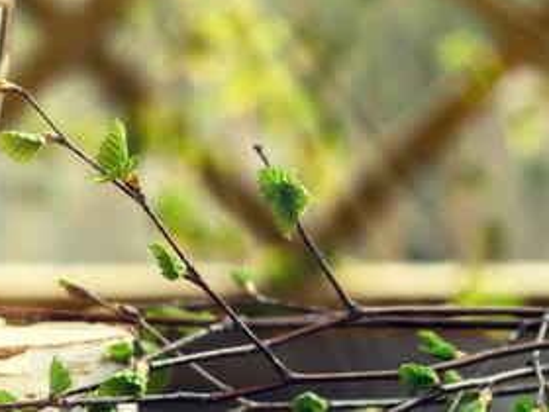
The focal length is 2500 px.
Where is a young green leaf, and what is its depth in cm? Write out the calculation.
Pixel: (283, 197)
Edges: (273, 167), (295, 230)
Span in the image = sqrt((295 - 273)**2 + (230 - 167)**2) = 67 px
Real span ~ 1.5 cm
Distance = focal length * real span / span in the image = 2500 * 1.5 / 67 = 56.0 cm
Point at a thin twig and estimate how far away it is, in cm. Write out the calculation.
Pixel: (316, 252)
Edges: (253, 146), (351, 310)
Span in the image = sqrt((351 - 253)**2 + (310 - 146)**2) = 191 px
Real span ~ 4.7 cm
Distance = focal length * real span / span in the image = 2500 * 4.7 / 191 = 61.5 cm
